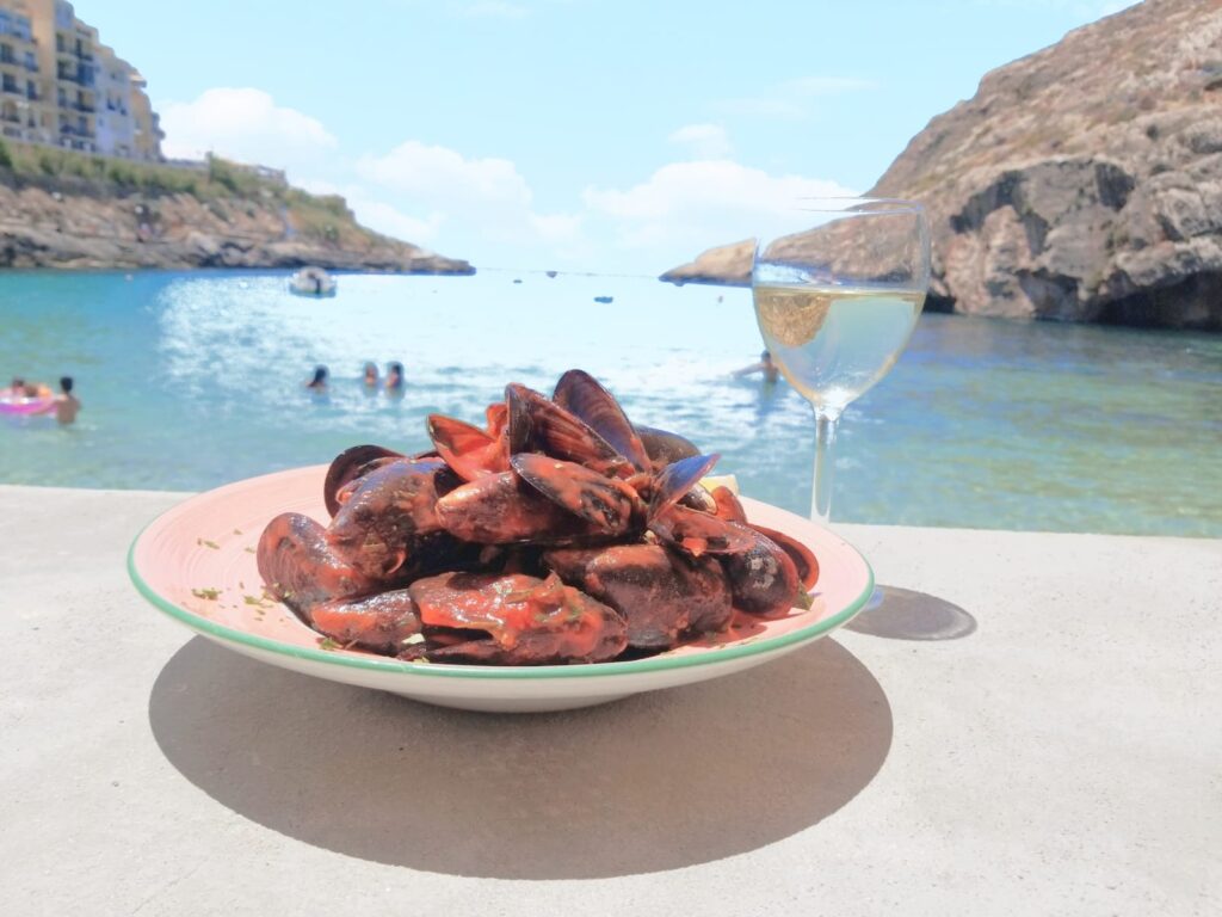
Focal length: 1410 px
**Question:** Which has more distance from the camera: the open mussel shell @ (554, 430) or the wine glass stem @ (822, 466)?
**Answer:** the wine glass stem

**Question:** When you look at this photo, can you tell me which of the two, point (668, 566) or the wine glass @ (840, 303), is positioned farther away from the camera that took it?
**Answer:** the wine glass @ (840, 303)

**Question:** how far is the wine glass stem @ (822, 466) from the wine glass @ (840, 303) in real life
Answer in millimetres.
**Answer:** 75 mm

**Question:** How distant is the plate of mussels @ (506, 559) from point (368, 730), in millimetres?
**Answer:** 79 mm

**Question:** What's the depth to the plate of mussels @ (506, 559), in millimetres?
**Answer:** 500 mm

